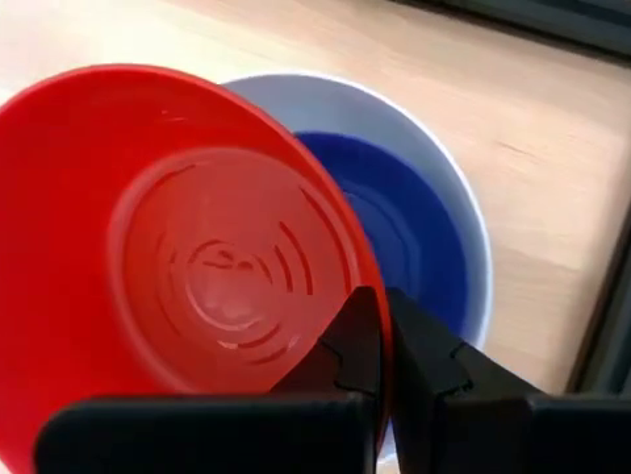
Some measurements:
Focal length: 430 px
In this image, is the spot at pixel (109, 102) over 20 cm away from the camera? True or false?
False.
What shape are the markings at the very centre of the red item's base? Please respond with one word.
Circular
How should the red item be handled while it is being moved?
It should be gripped securely by its rim and kept steady so that it does not slip or strike the items beneath it.
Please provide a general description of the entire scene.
A black gripper is positioned at the rim of a red bowl-like vessel in the foreground. Behind it, a dark blue round vessel appears to rest within a larger pale one on a light wooden surface. Dark objects are partly visible along the upper and right edges of the view.
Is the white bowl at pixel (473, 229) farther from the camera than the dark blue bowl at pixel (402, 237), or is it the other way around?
The dark blue bowl.
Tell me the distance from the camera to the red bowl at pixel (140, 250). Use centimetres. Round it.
Roughly 14 cm.
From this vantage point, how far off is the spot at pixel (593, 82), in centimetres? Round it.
Roughly 20 cm.
